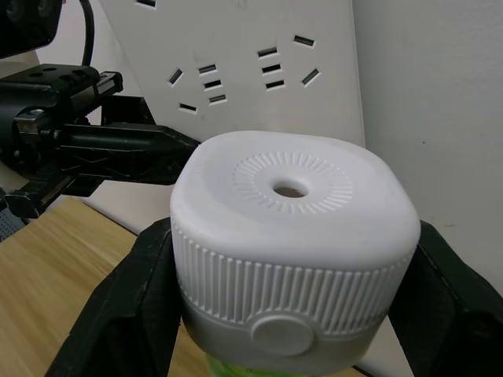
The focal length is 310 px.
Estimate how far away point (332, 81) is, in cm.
11.8
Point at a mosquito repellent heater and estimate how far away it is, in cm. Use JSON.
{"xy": [293, 247], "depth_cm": 5.8}
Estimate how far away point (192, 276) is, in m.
0.066
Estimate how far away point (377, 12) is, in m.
0.137
